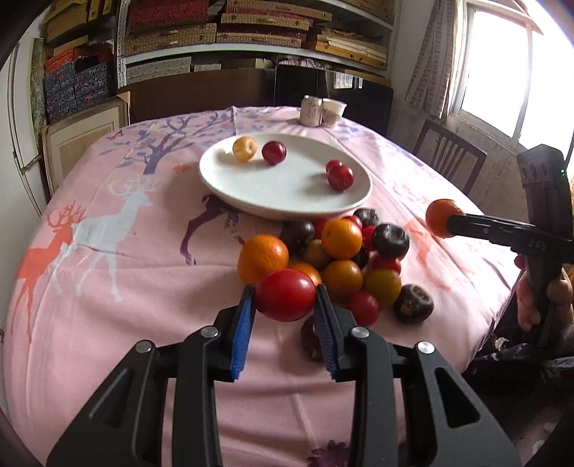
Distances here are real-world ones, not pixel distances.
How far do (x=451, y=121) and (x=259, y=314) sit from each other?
170.6 centimetres

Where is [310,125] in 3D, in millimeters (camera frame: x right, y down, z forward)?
(77, -332, 597)

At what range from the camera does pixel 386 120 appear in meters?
1.43

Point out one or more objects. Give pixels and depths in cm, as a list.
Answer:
- white plate (251, 187): 30.2 cm
- pink deer-print tablecloth (108, 252): 19.5 cm
- can (310, 110): 56.6 cm
- red tomato (285, 300): 10.5 cm
- yellow fruit (245, 149): 33.5 cm
- chair (448, 162): 77.9 cm

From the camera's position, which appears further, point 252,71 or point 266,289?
point 252,71

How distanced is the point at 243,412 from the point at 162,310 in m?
0.11

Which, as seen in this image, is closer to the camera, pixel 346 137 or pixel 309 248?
pixel 309 248

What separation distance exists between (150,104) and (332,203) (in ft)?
4.08

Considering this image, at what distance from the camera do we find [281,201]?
0.29m

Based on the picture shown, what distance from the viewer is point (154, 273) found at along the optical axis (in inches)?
7.44

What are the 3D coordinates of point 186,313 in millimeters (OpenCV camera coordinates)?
(-82, 64, 165)

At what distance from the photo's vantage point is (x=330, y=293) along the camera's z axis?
181 mm

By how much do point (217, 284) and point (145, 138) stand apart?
1.617 feet

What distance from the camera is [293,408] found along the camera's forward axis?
0.11 m

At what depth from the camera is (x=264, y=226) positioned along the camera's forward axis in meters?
0.26

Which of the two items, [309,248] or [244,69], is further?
[244,69]

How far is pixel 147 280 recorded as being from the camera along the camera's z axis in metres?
0.18

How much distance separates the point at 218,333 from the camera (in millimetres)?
77
